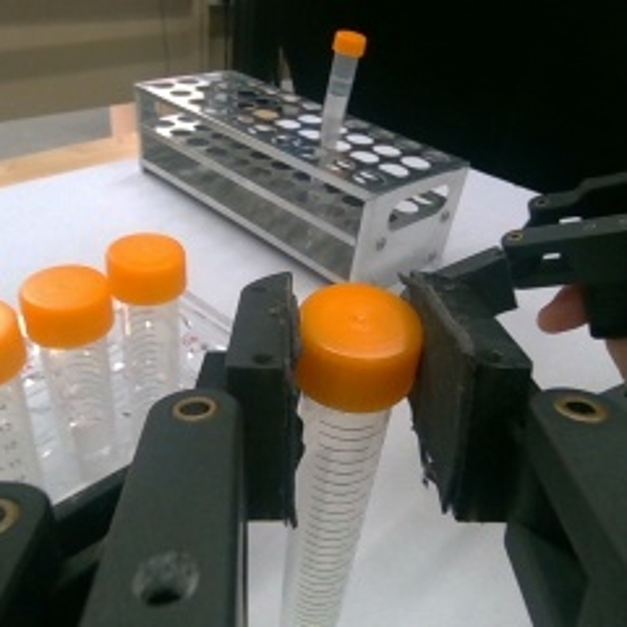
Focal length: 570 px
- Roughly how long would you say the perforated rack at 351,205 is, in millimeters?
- Approximately 255 millimeters
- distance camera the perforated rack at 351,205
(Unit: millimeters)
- Approximately 335 millimeters
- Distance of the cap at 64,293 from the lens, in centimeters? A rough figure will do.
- Approximately 13 centimeters
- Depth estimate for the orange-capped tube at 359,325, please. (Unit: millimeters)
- Approximately 98 millimeters
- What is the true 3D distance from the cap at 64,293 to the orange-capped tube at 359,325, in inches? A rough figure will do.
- Approximately 3 inches
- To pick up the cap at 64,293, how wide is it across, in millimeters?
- Approximately 20 millimeters
